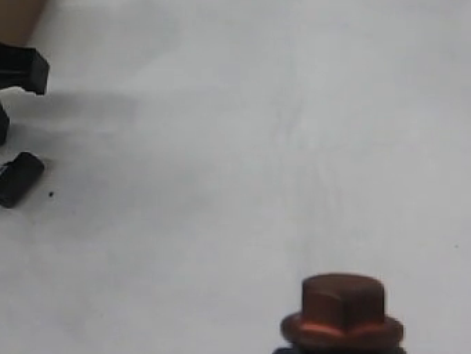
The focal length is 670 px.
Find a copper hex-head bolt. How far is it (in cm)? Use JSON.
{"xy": [343, 315], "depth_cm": 10.3}
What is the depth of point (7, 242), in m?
0.414
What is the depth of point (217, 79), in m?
0.493
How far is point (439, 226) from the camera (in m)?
0.417
